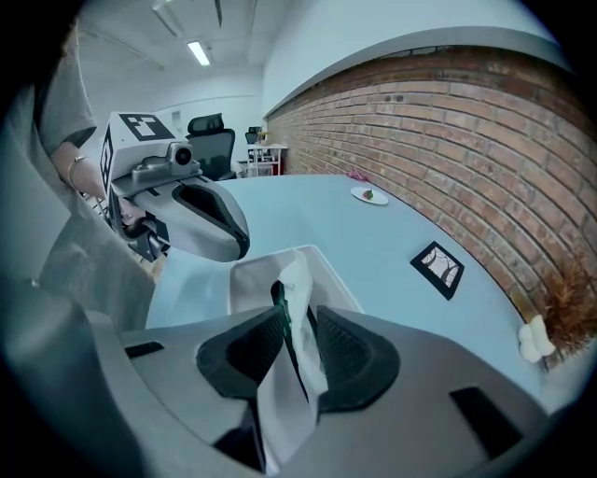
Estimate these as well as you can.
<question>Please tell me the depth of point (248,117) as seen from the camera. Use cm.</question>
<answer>301.3 cm, roughly.</answer>
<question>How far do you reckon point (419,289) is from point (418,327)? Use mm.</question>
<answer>Close to 77 mm.</answer>
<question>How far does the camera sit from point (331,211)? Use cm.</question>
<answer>Its depth is about 40.3 cm.</answer>
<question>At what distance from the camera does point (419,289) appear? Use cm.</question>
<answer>Its depth is about 21.2 cm.</answer>
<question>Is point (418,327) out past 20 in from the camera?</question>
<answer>No.</answer>
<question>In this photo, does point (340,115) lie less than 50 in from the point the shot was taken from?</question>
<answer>Yes.</answer>
